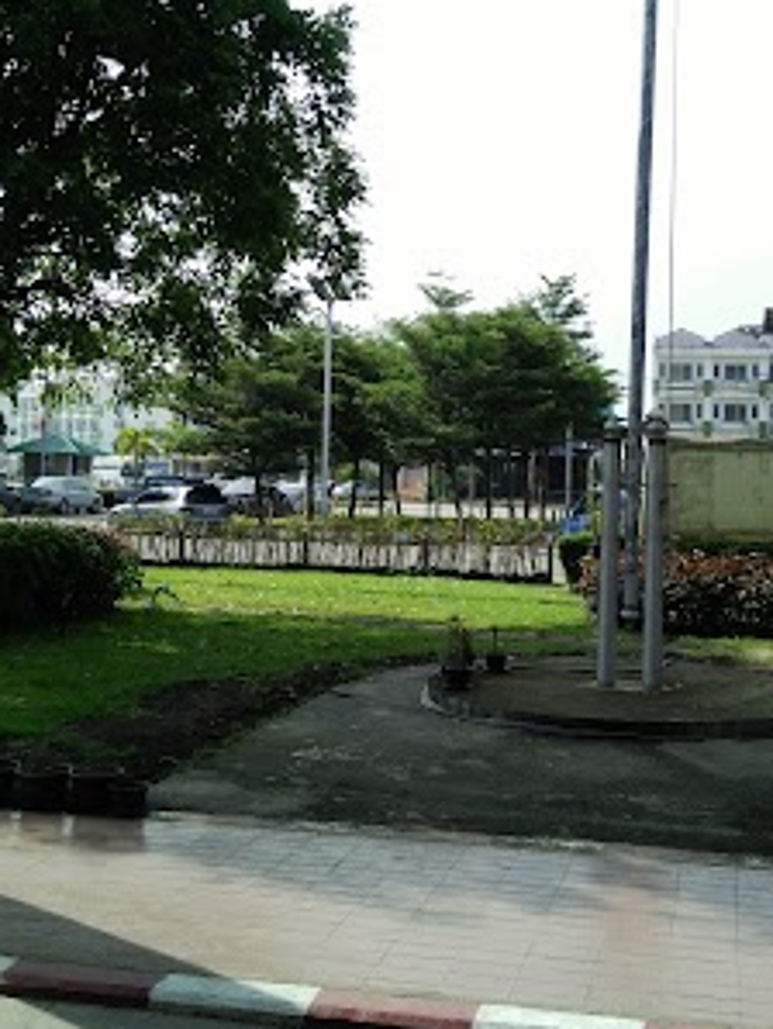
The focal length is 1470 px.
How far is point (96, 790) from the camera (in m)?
8.23
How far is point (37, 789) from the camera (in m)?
8.26
